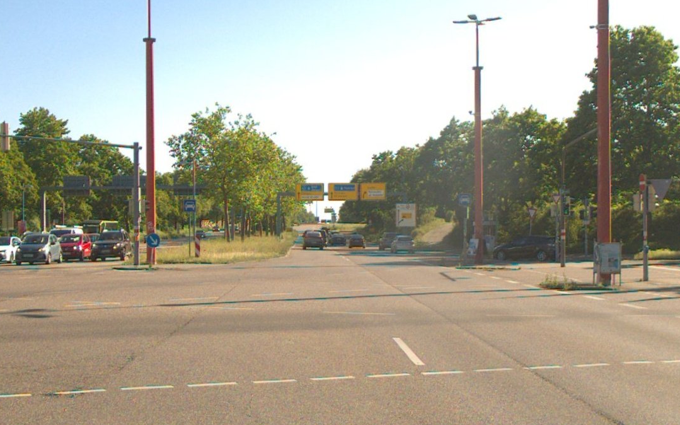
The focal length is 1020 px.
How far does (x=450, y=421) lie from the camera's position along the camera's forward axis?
28.6ft

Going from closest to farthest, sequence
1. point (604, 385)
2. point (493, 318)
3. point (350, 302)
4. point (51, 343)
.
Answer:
point (604, 385), point (51, 343), point (493, 318), point (350, 302)

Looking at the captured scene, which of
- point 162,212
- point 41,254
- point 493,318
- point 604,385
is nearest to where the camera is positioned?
point 604,385

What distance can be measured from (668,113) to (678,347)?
53.3 metres

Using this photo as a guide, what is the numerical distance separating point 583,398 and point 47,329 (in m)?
9.34

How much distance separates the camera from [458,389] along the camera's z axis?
34.8 feet

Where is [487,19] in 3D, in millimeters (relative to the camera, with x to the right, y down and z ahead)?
(7935, -9901, 55355)

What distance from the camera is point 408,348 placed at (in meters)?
14.0

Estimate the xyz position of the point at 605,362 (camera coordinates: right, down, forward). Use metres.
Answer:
(3.33, 1.79, 12.84)

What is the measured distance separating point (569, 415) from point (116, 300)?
15596 mm

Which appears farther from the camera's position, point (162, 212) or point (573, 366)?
point (162, 212)

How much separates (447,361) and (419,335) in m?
3.02

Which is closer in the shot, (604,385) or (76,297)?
(604,385)

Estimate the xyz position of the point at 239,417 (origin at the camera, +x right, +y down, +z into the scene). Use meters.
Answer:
(-0.88, 1.70, 8.82)

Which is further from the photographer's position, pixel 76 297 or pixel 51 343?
pixel 76 297

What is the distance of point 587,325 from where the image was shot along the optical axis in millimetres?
17649

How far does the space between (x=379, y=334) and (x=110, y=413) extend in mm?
7402

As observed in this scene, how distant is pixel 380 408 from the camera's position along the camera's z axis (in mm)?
9180

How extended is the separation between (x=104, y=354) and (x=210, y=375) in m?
2.34

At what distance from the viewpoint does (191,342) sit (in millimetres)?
14459

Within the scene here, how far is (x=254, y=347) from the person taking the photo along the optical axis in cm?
1380

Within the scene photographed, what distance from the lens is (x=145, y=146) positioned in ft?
156

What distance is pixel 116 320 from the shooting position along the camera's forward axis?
58.6 feet
